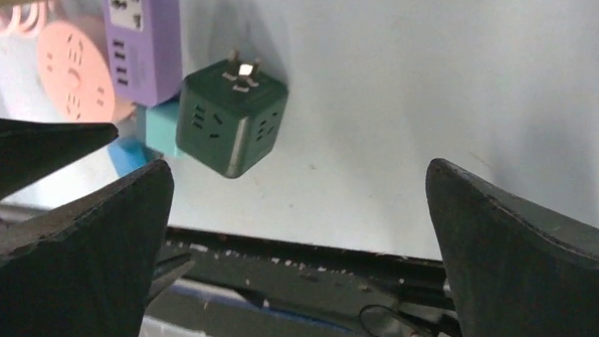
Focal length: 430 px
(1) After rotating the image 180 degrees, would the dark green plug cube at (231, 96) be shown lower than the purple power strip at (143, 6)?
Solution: no
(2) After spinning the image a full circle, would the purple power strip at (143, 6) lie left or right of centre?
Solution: left
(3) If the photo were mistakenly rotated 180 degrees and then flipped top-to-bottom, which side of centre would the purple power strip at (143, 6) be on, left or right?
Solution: right
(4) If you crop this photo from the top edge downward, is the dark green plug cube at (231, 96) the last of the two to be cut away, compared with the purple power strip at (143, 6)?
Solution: yes
